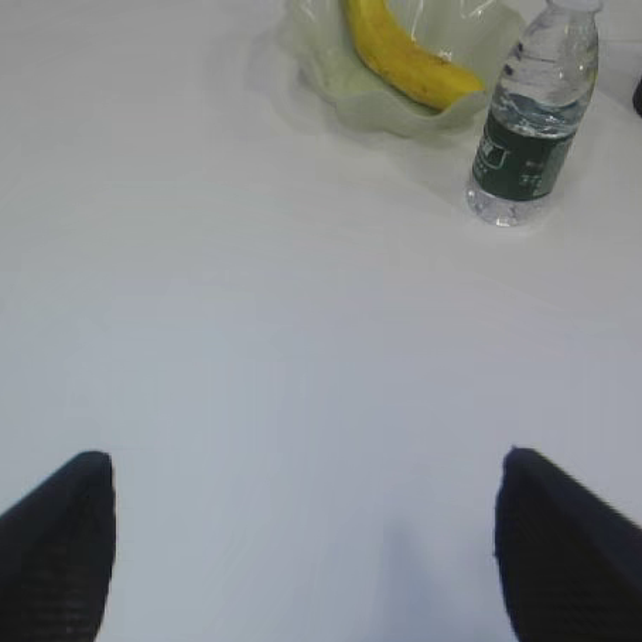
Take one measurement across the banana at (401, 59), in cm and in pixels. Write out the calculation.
Actual size ≈ 4.0 cm
Edge pixels: (385, 79), (415, 42)
Size in pixels = √((415 − 385)² + (79 − 42)²) = 48 px
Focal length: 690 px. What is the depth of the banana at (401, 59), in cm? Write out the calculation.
Depth = focal length × actual size ÷ size in pixels = 690 × 4.0 ÷ 48 = 57.5 cm
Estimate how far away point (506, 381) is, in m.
0.431
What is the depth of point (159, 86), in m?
0.609
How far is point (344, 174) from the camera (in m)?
0.546
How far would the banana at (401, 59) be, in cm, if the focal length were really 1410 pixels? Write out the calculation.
Depth = focal length × actual size ÷ size in pixels = 1410 × 4.0 ÷ 48 = 117.5 cm
